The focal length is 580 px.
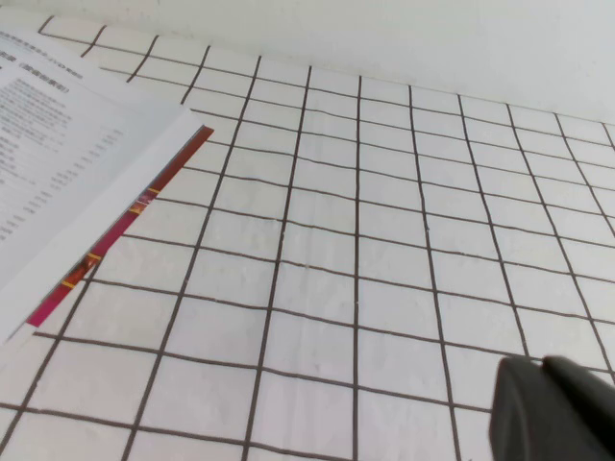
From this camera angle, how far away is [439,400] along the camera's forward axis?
297mm

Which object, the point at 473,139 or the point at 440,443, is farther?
the point at 473,139

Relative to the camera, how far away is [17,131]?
386 mm

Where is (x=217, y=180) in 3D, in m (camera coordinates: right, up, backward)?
(-0.061, 0.044, -0.403)

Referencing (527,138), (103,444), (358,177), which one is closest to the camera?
(103,444)

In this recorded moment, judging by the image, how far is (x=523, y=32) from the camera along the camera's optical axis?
53.6 cm

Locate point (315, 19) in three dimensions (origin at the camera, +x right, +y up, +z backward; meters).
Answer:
(0.009, 0.205, -0.538)

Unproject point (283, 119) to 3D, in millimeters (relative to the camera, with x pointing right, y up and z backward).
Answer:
(-18, 103, -485)

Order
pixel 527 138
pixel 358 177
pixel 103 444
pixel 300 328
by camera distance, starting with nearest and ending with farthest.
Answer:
1. pixel 103 444
2. pixel 300 328
3. pixel 358 177
4. pixel 527 138

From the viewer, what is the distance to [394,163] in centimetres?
46.4

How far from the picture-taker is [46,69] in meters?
0.455

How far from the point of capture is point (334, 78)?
1.834 feet

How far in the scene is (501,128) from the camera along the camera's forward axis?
0.544m

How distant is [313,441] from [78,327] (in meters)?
0.127

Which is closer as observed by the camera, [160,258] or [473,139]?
[160,258]

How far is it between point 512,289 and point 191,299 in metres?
0.202

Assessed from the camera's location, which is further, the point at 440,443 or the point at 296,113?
the point at 296,113

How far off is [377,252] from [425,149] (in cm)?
15.1

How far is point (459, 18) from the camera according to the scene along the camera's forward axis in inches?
20.86

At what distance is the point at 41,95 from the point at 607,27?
0.482 metres

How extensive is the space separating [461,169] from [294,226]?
17.2 cm

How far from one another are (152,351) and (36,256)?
0.082 metres

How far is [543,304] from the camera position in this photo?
14.50 inches
